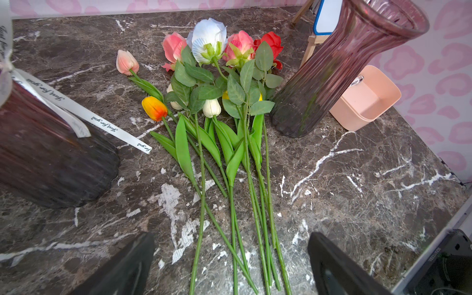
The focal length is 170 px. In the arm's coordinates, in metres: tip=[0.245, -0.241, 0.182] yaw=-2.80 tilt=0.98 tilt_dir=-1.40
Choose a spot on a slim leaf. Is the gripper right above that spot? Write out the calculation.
Slim leaf: pixel (263, 107)
Where the gripper would land: (201, 240)
Error right in the image ≈ 0.099 m
Error up in the image ≈ 0.218 m
Image right, in the arm's axes = (cos(yaw), sin(yaw)) = (cos(-2.80), sin(-2.80)) = (-0.942, -0.335)
Image up, in the arm's axes = (-sin(yaw), cos(yaw)) = (0.335, -0.942)
Move = error right × image right + error up × image up = 0.099 × (-0.942, -0.335) + 0.218 × (0.335, -0.942) = (-0.020, -0.239) m
Target = tip + move = (0.245, -0.241) + (-0.020, -0.239) = (0.225, -0.480) m
Distance to move = √((-0.020)² + (-0.239)²) = 0.240 m
Lined up (within 0.02 m)? 0.240 ≥ 0.02, so no
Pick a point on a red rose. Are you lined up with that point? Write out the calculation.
Red rose: pixel (271, 38)
Where the gripper would land: (201, 240)
Error right in the image ≈ 0.118 m
Error up in the image ≈ 0.378 m
Image right, in the arm's axes = (cos(yaw), sin(yaw)) = (cos(-2.80), sin(-2.80)) = (-0.942, -0.335)
Image up, in the arm's axes = (-sin(yaw), cos(yaw)) = (0.335, -0.942)
Move = error right × image right + error up × image up = 0.118 × (-0.942, -0.335) + 0.378 × (0.335, -0.942) = (0.015, -0.396) m
Target = tip + move = (0.245, -0.241) + (0.015, -0.396) = (0.260, -0.637) m
Distance to move = √(0.015² + (-0.396)²) = 0.396 m
Lined up (within 0.02 m)? 0.396 ≥ 0.02, so no
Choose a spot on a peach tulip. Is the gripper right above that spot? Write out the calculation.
Peach tulip: pixel (126, 63)
Where the gripper would land: (201, 240)
Error right in the image ≈ -0.164 m
Error up in the image ≈ 0.274 m
Image right, in the arm's axes = (cos(yaw), sin(yaw)) = (cos(-2.80), sin(-2.80)) = (-0.942, -0.335)
Image up, in the arm's axes = (-sin(yaw), cos(yaw)) = (0.335, -0.942)
Move = error right × image right + error up × image up = -0.164 × (-0.942, -0.335) + 0.274 × (0.335, -0.942) = (0.246, -0.203) m
Target = tip + move = (0.245, -0.241) + (0.246, -0.203) = (0.491, -0.444) m
Distance to move = √(0.246² + (-0.203)²) = 0.319 m
Lined up (within 0.02 m)? 0.319 ≥ 0.02, so no
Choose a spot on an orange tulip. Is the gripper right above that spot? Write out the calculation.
Orange tulip: pixel (154, 108)
Where the gripper would land: (201, 240)
Error right in the image ≈ -0.098 m
Error up in the image ≈ 0.188 m
Image right, in the arm's axes = (cos(yaw), sin(yaw)) = (cos(-2.80), sin(-2.80)) = (-0.942, -0.335)
Image up, in the arm's axes = (-sin(yaw), cos(yaw)) = (0.335, -0.942)
Move = error right × image right + error up × image up = -0.098 × (-0.942, -0.335) + 0.188 × (0.335, -0.942) = (0.155, -0.144) m
Target = tip + move = (0.245, -0.241) + (0.155, -0.144) = (0.400, -0.385) m
Distance to move = √(0.155² + (-0.144)²) = 0.212 m
Lined up (within 0.02 m)? 0.212 ≥ 0.02, so no
